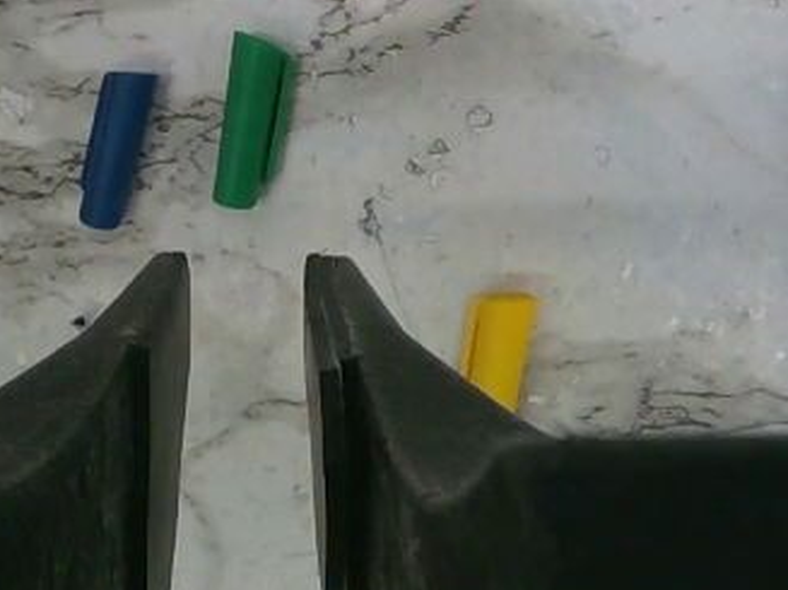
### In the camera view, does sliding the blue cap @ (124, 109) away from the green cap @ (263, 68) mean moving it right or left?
left

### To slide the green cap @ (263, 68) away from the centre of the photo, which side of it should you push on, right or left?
right

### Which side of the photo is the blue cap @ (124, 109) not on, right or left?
right

